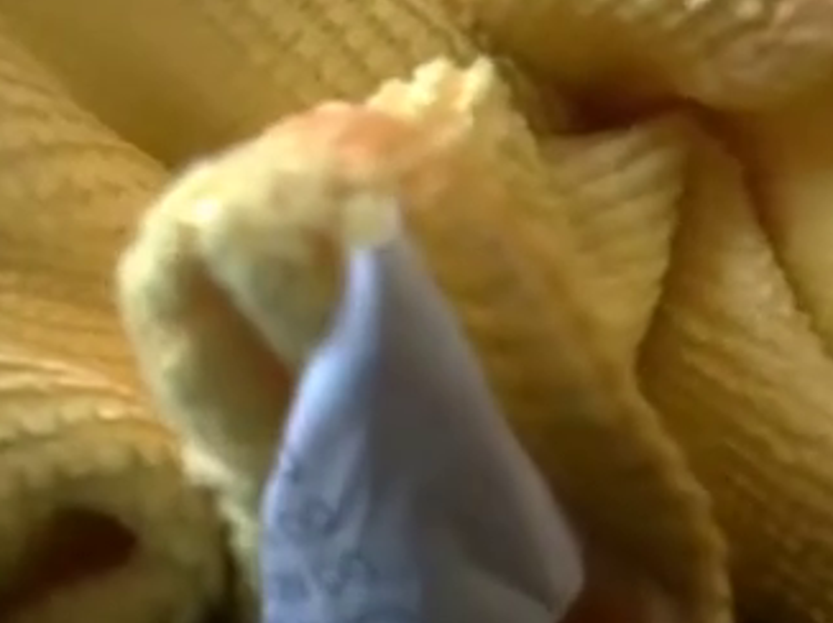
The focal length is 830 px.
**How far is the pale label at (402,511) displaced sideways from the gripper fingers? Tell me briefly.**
From here, 0.007 metres to the left.

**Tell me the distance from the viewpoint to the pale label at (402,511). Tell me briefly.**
0.056 metres, roughly.

